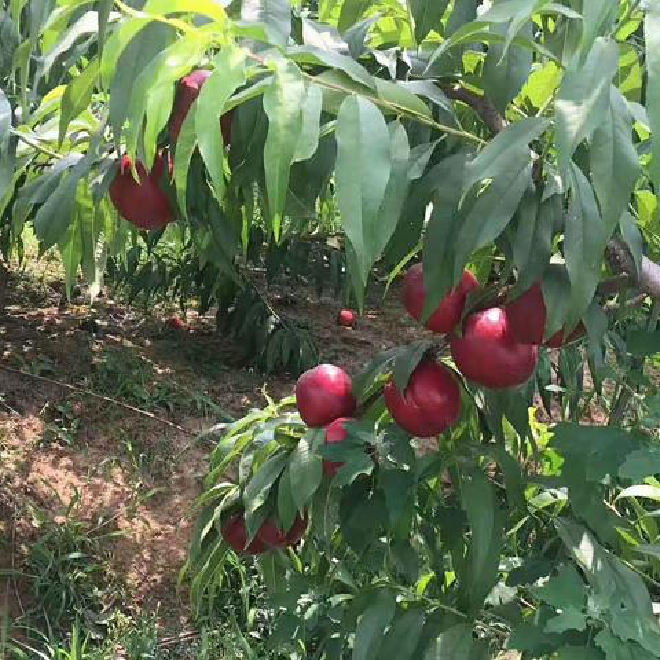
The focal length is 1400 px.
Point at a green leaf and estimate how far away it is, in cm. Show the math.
Location: (362, 180)
Endpoints: (360, 98), (360, 299)
Apparent span = 299 − 98 = 201 px
True span ≈ 14.7 cm
Depth = focal length × true span ÷ apparent span = 1400 × 14.7 ÷ 201 = 102.4 cm
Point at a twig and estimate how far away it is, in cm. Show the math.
Location: (384, 103)
Endpoints: (246, 54), (486, 142)
Apparent span = √((486 − 246)² + (142 − 54)²) = 256 px
True span ≈ 20.8 cm
Depth = focal length × true span ÷ apparent span = 1400 × 20.8 ÷ 256 = 113.8 cm
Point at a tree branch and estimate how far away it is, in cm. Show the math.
Location: (479, 107)
Endpoints: (443, 87), (505, 127)
Apparent span = √((505 − 443)² + (127 − 87)²) = 74 px
True span ≈ 6.6 cm
Depth = focal length × true span ÷ apparent span = 1400 × 6.6 ÷ 74 = 124.9 cm
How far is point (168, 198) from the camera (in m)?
1.297
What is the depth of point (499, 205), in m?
1.114
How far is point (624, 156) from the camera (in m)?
1.031
